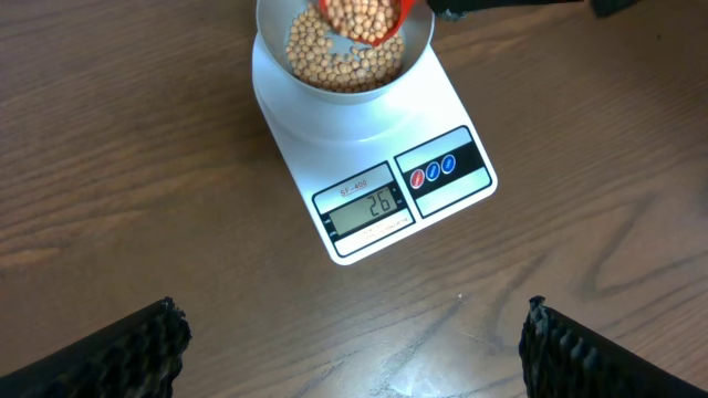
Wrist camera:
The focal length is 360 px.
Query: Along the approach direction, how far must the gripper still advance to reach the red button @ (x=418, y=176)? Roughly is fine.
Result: approx. 20 centimeters
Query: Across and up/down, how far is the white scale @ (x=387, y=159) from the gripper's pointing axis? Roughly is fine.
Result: 2 centimeters right and 3 centimeters down
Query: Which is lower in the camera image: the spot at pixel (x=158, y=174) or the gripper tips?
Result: the gripper tips
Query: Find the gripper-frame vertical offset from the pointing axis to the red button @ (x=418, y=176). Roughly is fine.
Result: 4 centimeters down
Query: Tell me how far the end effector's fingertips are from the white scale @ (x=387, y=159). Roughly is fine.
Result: approx. 21 centimeters
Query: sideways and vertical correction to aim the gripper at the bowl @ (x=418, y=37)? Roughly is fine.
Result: 4 centimeters right and 6 centimeters up
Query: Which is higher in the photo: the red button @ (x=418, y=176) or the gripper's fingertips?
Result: the red button @ (x=418, y=176)
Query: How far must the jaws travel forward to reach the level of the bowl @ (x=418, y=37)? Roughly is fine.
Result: approx. 21 centimeters
